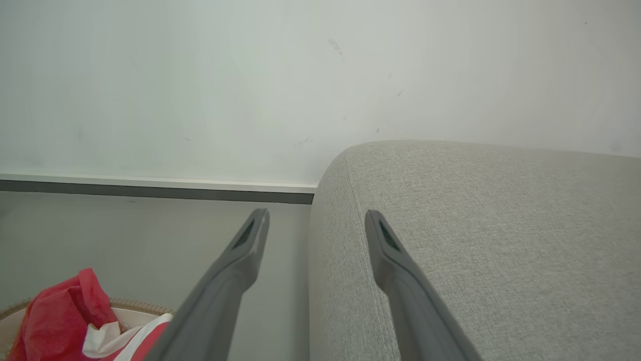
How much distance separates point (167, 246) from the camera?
596 millimetres

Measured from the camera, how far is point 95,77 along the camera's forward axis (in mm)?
518

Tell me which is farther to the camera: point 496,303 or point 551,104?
point 551,104

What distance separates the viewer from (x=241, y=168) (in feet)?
2.228

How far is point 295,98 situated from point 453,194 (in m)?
0.436

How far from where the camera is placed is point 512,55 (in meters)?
0.519

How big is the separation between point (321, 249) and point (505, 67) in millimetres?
602

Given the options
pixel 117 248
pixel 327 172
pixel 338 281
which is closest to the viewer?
pixel 338 281

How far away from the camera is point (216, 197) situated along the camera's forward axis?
73.4 centimetres

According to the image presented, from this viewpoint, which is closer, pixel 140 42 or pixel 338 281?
pixel 338 281

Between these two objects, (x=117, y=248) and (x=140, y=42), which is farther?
(x=117, y=248)

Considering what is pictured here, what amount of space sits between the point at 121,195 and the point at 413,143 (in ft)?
2.684

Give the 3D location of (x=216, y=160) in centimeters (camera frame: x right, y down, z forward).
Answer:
(-28.1, -10.9, 66.0)

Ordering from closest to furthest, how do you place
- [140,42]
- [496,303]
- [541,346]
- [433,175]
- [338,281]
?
[541,346] → [496,303] → [338,281] → [433,175] → [140,42]

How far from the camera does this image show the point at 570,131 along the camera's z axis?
2.083 feet

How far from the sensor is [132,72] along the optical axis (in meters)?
0.516

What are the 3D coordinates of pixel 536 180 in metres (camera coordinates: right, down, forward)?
(0.249, -0.022, 0.272)

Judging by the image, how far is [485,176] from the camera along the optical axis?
281 millimetres

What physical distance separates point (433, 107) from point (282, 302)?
57.5 centimetres

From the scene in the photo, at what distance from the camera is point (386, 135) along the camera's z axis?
0.627 meters

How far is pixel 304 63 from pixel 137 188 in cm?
59.3

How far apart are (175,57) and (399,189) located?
0.541 m

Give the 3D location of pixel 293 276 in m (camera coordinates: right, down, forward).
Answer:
(-0.062, 0.178, 0.571)
